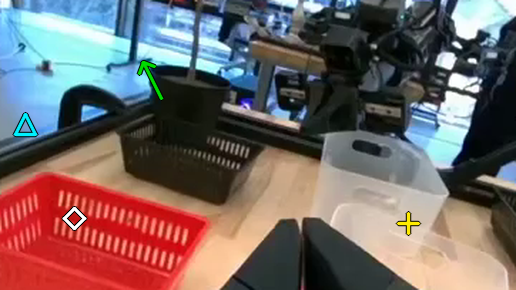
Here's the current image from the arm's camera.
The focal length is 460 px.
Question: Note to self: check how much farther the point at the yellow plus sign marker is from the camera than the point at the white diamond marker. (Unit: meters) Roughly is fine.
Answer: 0.14

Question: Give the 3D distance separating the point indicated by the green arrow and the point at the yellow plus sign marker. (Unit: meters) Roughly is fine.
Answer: 4.93

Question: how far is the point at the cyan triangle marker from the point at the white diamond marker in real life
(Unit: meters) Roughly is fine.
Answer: 2.81

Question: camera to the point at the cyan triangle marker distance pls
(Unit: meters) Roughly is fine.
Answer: 2.88

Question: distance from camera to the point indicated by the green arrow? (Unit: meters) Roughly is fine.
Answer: 5.13

